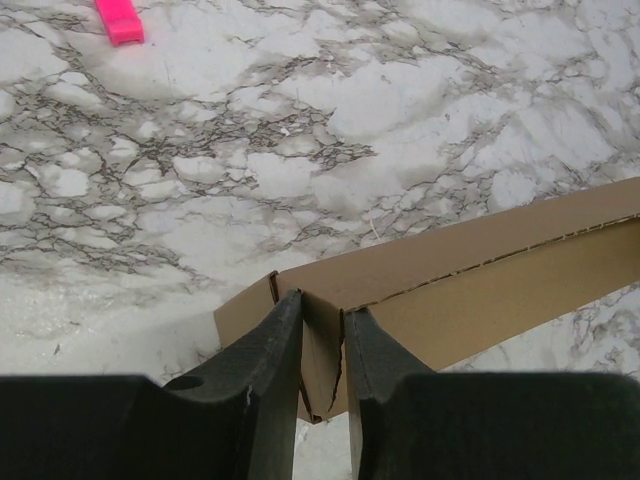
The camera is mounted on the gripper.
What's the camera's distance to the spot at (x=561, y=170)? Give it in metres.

About 0.509 m from the camera.

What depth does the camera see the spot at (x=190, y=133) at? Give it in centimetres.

Its depth is about 35.8 cm.

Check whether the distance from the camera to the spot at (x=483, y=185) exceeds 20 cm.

Yes.

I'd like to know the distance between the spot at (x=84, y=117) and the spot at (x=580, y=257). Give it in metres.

Just about 0.354 m.

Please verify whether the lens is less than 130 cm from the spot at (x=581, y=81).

Yes.

